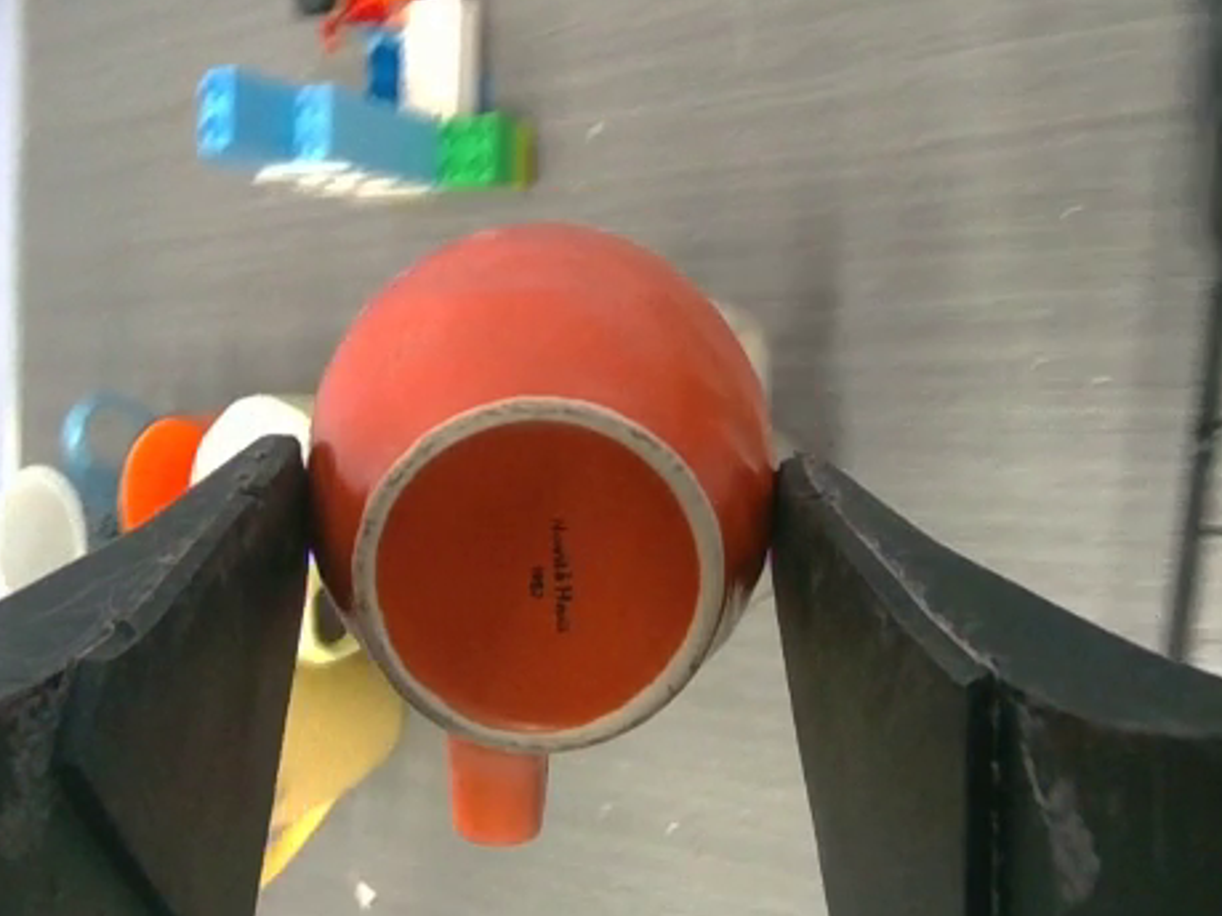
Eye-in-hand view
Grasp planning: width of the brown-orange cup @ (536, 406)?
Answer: 54 millimeters.
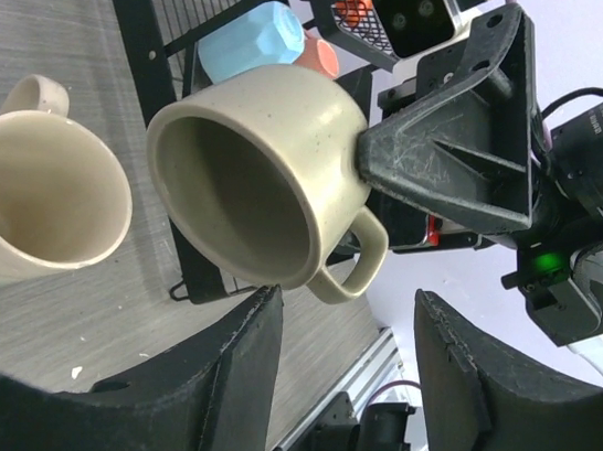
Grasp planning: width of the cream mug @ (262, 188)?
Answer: 64 millimeters.
